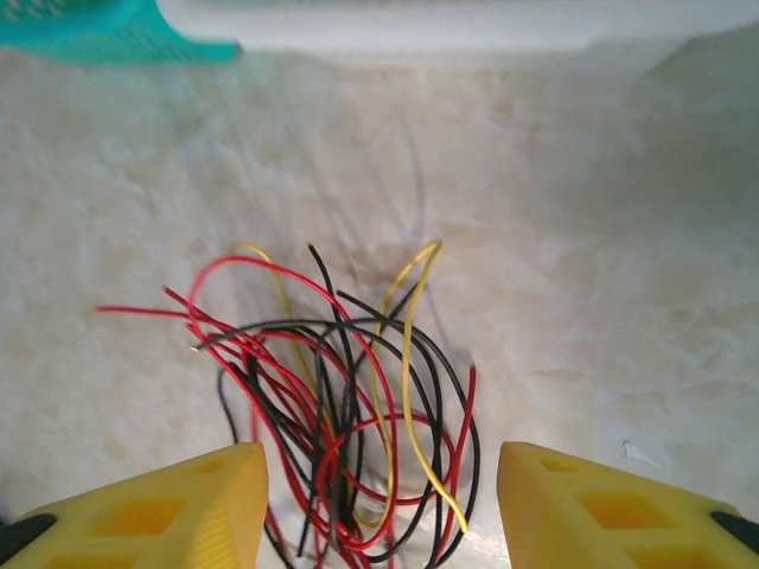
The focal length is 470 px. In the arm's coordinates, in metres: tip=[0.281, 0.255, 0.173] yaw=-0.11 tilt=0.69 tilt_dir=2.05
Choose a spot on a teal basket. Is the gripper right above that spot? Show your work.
Teal basket: pixel (88, 32)
Spot straight below the gripper: (512, 389)
Error right in the image ≈ -0.193 m
Error up in the image ≈ 0.186 m
Image right, in the arm's axes = (cos(yaw), sin(yaw)) = (cos(-0.11), sin(-0.11)) = (0.994, -0.110)
Image up, in the arm's axes = (-sin(yaw), cos(yaw)) = (0.110, 0.994)
Move = error right * image right + error up * image up = -0.193 * (0.994, -0.110) + 0.186 * (0.110, 0.994) = (-0.171, 0.206) m
Target = tip + move = (0.281, 0.255) + (-0.171, 0.206) = (0.110, 0.461) m
Length of the move = sqrt((-0.171)^2 + 0.206^2) = 0.268 m
Lined up (within 0.02 m)? 0.268 >= 0.02, so no
